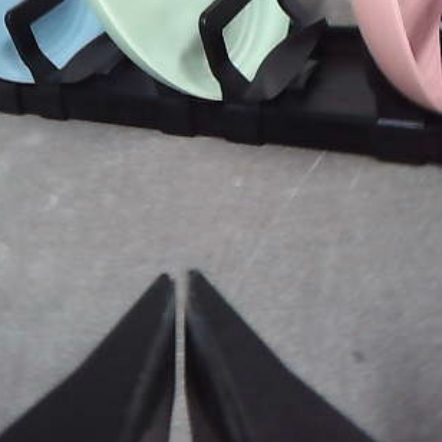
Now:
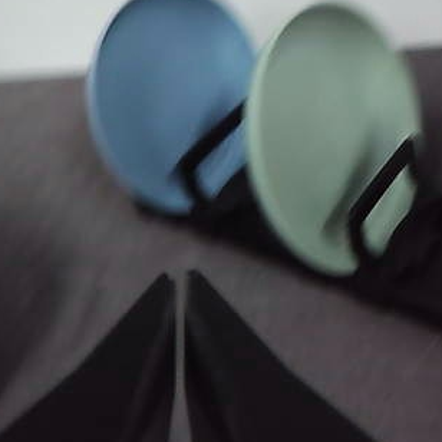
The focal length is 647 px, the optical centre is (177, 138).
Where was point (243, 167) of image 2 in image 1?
[95, 36]
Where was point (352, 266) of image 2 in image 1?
[218, 90]
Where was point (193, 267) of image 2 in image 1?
[35, 145]
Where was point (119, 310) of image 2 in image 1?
out of view
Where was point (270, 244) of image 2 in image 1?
[123, 98]
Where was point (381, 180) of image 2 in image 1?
out of view
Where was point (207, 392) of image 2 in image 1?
on the gripper
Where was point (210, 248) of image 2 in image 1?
[58, 125]
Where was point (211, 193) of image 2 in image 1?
[57, 64]
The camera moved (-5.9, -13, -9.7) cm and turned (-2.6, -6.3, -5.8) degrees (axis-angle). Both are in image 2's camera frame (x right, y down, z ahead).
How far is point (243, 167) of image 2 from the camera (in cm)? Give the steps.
In image 1: (95, 36)
Lens distortion: small
Corrected for the turn = (95, 36) rotated by (2.6, 6.3, 5.8) degrees = (178, 2)
Disparity in y = 2 − 167 = -165 px
Pixels from centre = 2 − 138 = -136 px
Depth = (focal length × move down − pixels from centre × move ahead) ÷ disparity = (647 × (-13) − (-136) × (-9.7)) ÷ (-165) = (-8411 − 1319.2) ÷ (-165) = -9730.2 ÷ (-165) = 59.0 cm
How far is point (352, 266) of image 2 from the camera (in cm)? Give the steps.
In image 1: (218, 90)
Lens distortion: small
Corrected for the turn = (218, 90) rotated by (2.6, 6.3, 5.8) degrees = (297, 68)
Disparity in y = 68 − 266 = -198 px
Pixels from centre = 68 − 138 = -70 px
Depth = (focal length × move down − pixels from centre × move ahead) ÷ disparity = (647 × (-13) − (-70) × (-9.7)) ÷ (-198) = (-8411 − 679) ÷ (-198) = -9090 ÷ (-198) = 45.9 cm
